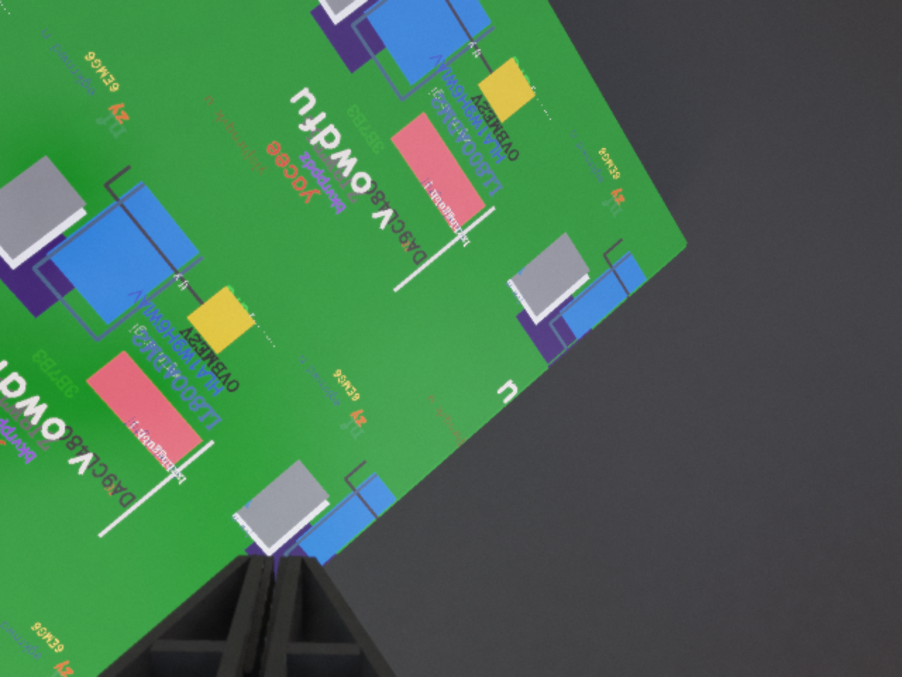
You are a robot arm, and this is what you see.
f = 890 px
- Say whether I should move up or down, in my camera's view, to point at the book located at (151,298).
- As shown by the wrist cam, the gripper reaches the book located at (151,298) in aim by moving up.
- Say whether I should move up or down, in my camera's view, to point at the spot at (378,33).
- As shown by the wrist cam, the gripper reaches the spot at (378,33) in aim by moving up.
- The book located at (151,298) left of the gripper?
- yes
- The spot at (608,556) is to the right of the end effector, true?
- yes
- Does the TCP fall short of the book located at (151,298) after 5.4 inches along its heading?
- no
